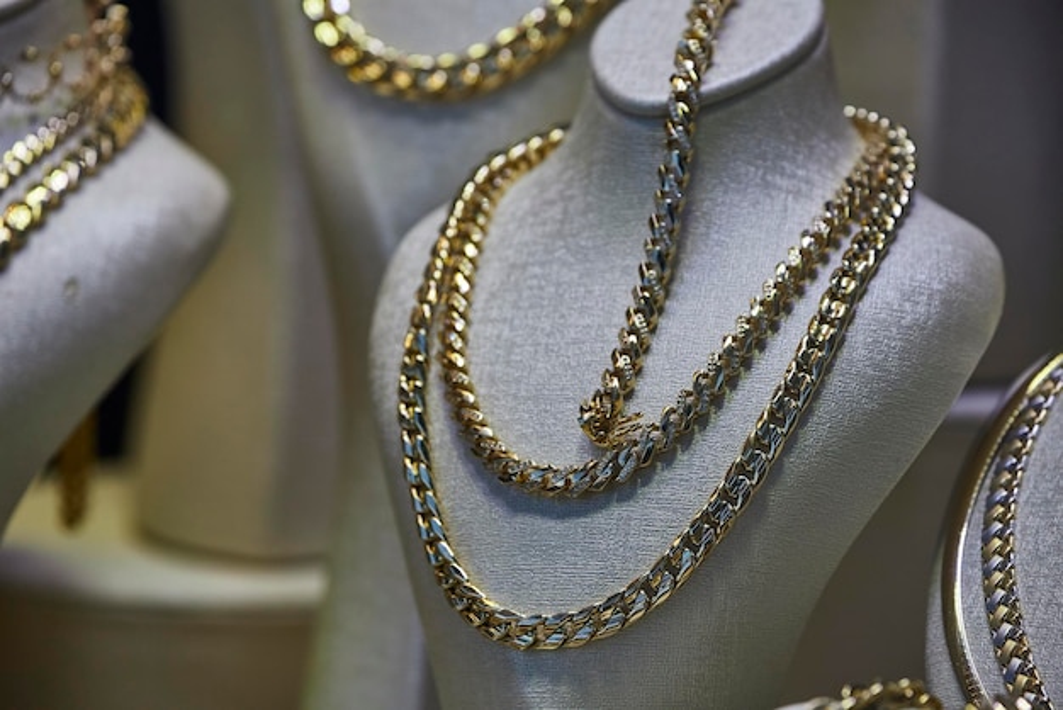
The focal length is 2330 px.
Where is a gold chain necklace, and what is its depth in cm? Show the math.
Location: (739, 473)
Edges: (428, 559), (912, 172)
Span in the image = √((912 − 428)² + (559 − 172)²) = 620 px
Actual span ≈ 21.0 cm
Distance from the camera = focal length × actual span ÷ span in the image = 2330 × 21.0 ÷ 620 = 78.9 cm
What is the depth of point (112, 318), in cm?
90.6
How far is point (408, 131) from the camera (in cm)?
97.7
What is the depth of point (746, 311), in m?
0.795
